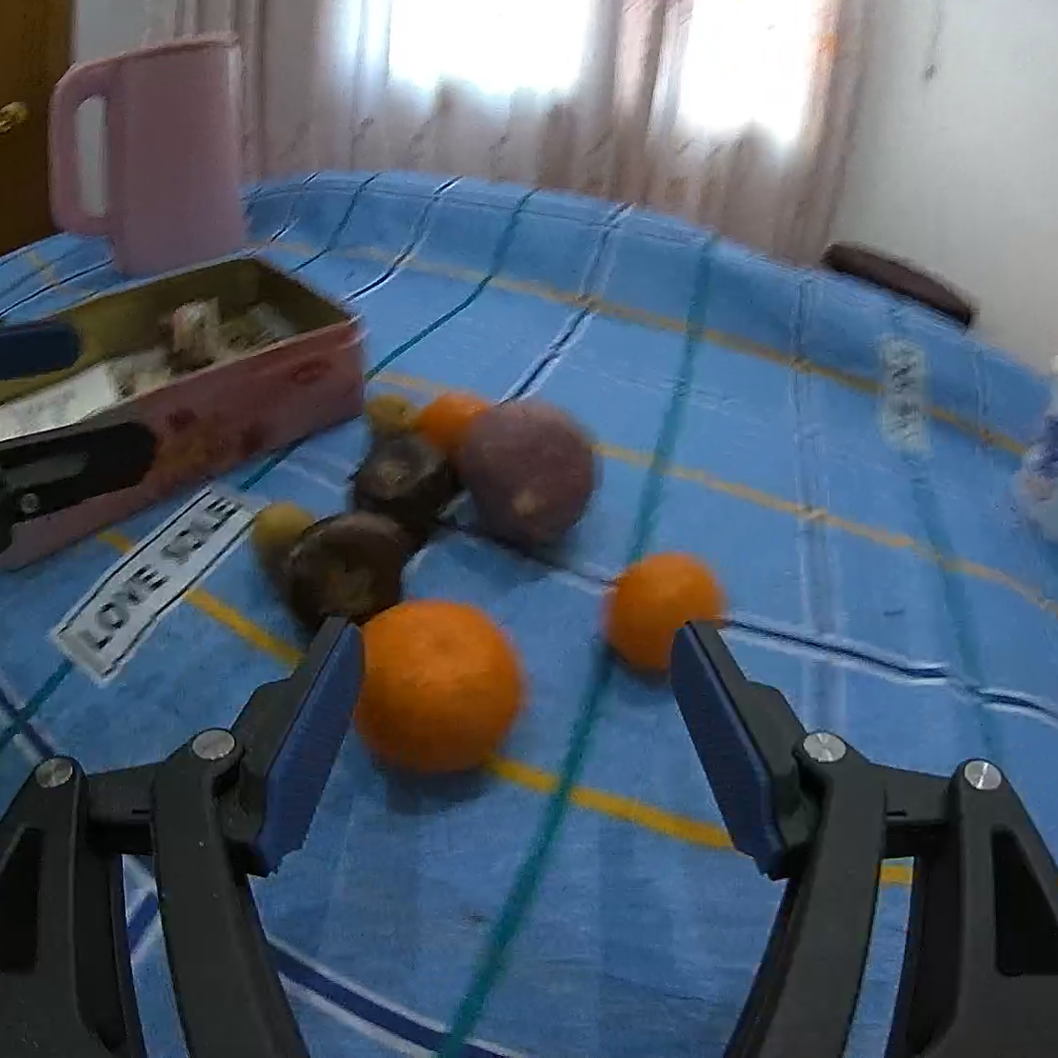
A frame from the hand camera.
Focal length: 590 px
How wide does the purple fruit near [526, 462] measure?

about 4.4cm

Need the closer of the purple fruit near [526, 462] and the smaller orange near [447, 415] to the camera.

the purple fruit

